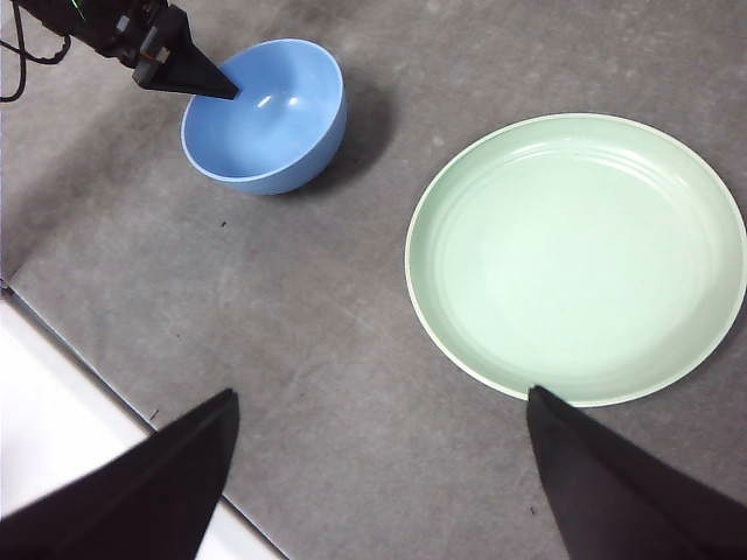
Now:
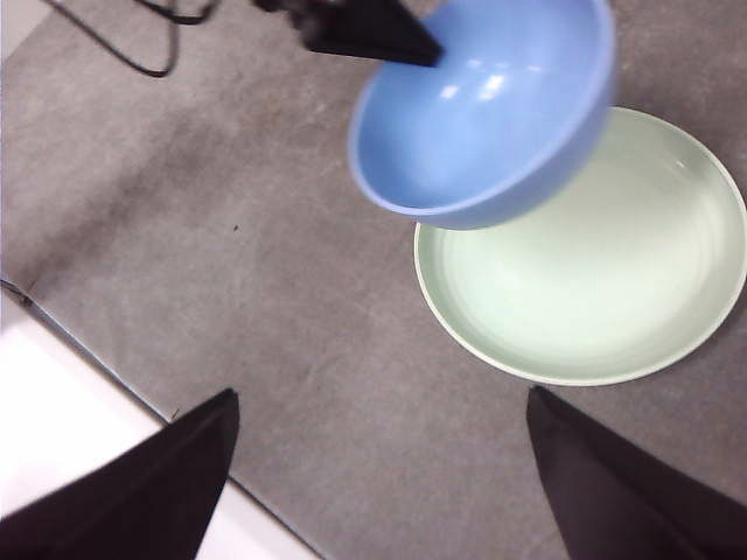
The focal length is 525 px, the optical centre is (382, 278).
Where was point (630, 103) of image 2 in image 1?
[634, 113]
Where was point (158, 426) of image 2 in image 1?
[137, 426]
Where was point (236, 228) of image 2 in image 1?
[224, 223]
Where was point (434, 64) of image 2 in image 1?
moved
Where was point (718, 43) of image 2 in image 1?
[727, 54]
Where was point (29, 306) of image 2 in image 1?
[10, 295]
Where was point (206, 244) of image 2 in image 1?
[192, 239]
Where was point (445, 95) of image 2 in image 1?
moved
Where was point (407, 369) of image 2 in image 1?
[393, 379]
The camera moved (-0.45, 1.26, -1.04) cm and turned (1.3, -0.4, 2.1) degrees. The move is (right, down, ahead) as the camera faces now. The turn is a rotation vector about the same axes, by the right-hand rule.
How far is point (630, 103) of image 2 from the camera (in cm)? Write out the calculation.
Match in image 1: (634, 113)
Lens distortion: small
With the camera's turn undone = (634, 113) rotated by (-1.3, 0.4, -2.1) degrees = (631, 116)
Shift in y = 116 - 103 = 13 px
Pixels from centre = 116 - 278 = -162 px
Depth = (focal length · move down - pixels from centre · move ahead) / shift = (525 · 1.26 - (-162) · (-1.04)) / 13 = (661.5 - 168.48) / 13 = 493.02 / 13 = 37.9 cm
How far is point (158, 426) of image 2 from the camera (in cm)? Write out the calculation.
Match in image 1: (137, 426)
Lens distortion: small
With the camera's turn undone = (137, 426) rotated by (-1.3, 0.4, -2.1) degrees = (146, 447)
Shift in y = 447 - 426 = 21 px
Pixels from centre = 447 - 278 = 169 px
Depth = (focal length · move down - pixels from centre · move ahead) / shift = (525 · 1.26 - 169 · (-1.04)) / 21 = (661.5 - (-175.76)) / 21 = 837.26 / 21 = 39.9 cm
